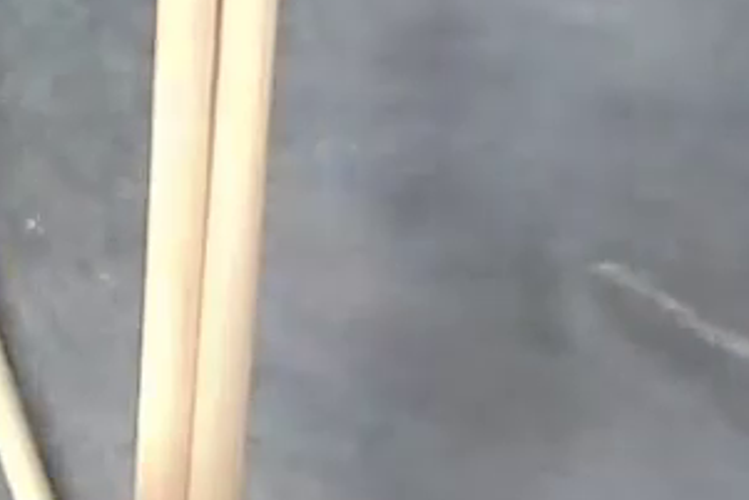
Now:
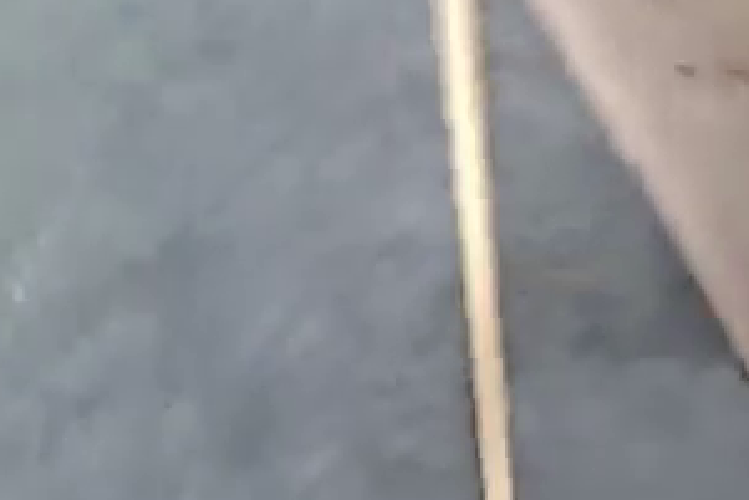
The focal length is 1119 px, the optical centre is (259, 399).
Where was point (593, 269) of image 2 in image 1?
out of view
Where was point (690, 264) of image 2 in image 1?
out of view
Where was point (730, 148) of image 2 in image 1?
out of view
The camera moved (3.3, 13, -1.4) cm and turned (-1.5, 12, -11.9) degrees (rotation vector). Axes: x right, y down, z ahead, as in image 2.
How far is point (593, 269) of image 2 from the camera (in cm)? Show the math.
In image 1: out of view, so can't triangulate
Estimated depth ≈ 22.7 cm
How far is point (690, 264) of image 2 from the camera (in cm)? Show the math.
In image 1: out of view, so can't triangulate
Estimated depth ≈ 22.8 cm
